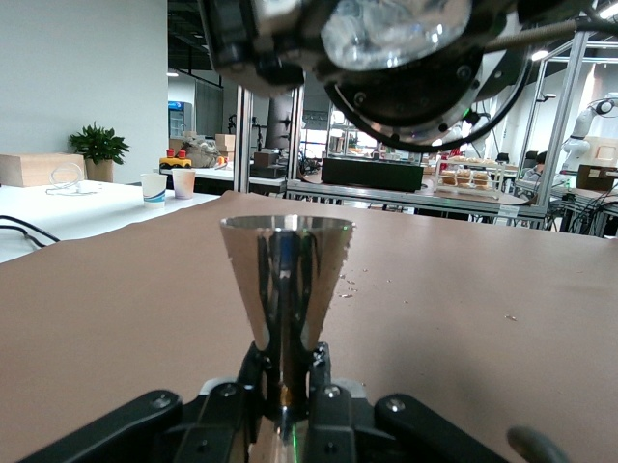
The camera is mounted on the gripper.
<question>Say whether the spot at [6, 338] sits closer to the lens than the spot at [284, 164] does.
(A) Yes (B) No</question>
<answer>(A)</answer>
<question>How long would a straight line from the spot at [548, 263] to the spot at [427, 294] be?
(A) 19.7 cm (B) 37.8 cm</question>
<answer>(B)</answer>
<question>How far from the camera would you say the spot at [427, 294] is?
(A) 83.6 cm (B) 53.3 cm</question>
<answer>(B)</answer>
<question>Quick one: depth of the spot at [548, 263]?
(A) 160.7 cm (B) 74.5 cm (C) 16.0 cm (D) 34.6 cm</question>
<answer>(B)</answer>
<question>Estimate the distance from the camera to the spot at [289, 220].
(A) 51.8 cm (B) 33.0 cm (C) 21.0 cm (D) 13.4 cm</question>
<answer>(D)</answer>
